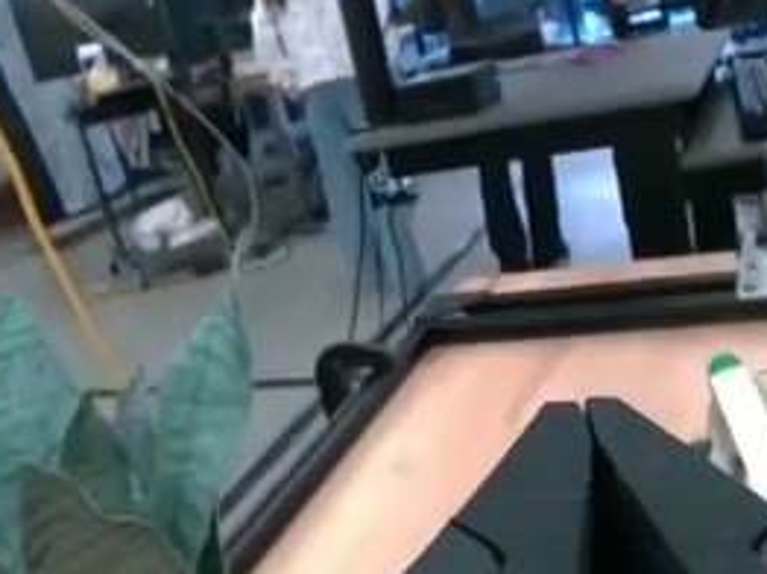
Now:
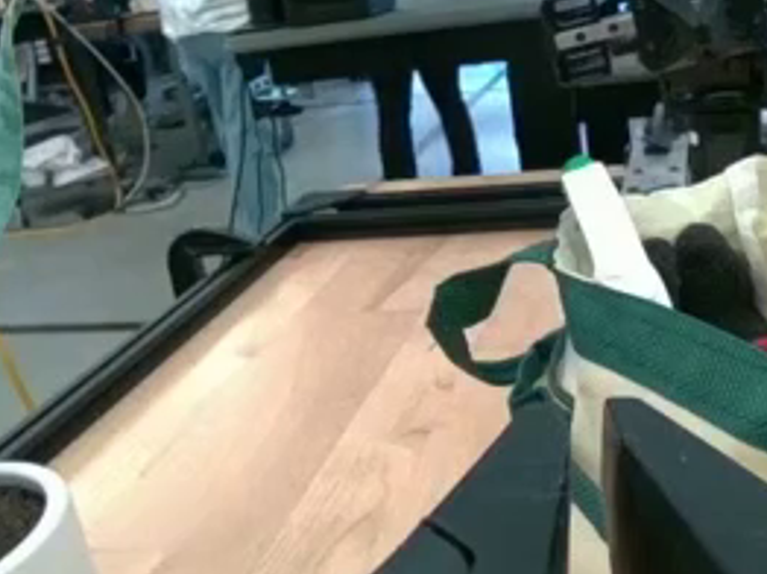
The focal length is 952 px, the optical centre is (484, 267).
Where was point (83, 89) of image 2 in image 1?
[192, 153]
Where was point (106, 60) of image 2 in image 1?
[214, 126]
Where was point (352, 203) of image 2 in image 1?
[479, 306]
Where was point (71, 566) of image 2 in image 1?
out of view
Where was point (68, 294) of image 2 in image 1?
hidden
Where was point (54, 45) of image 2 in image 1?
[164, 114]
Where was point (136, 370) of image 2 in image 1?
[304, 491]
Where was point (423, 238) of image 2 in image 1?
[550, 340]
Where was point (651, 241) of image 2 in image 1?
out of view
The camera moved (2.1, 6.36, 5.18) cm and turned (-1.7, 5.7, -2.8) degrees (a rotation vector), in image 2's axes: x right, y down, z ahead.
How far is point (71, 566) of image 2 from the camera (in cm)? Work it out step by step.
In image 1: out of view, so can't triangulate
Depth by eye ≈ 31.9 cm
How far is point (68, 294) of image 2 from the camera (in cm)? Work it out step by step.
In image 1: hidden, so can't triangulate
Depth by eye ≈ 359.0 cm
